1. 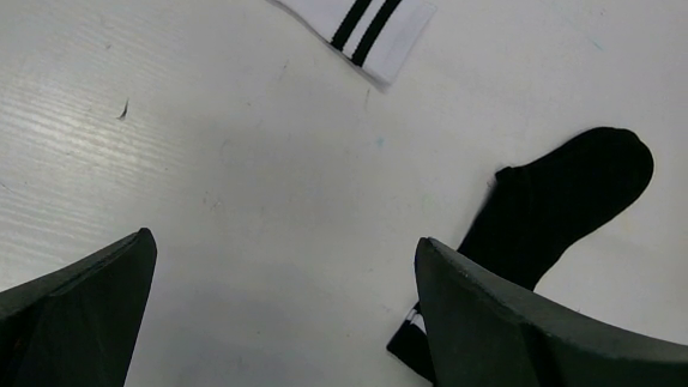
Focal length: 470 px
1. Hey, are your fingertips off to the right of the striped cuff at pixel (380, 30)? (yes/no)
No
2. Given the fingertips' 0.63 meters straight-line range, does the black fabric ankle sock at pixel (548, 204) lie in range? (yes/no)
Yes
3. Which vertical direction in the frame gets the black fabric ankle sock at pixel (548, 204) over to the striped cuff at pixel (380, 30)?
up
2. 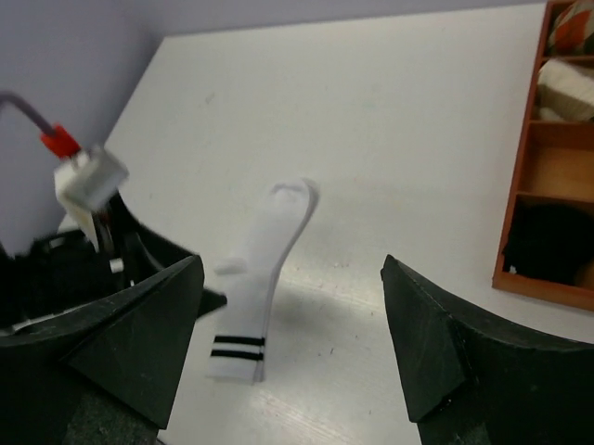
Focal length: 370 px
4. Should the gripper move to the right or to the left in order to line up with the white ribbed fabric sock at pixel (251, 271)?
left
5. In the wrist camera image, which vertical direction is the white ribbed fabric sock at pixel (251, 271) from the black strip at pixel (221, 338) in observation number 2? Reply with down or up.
up
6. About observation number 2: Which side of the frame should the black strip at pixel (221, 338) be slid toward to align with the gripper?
right
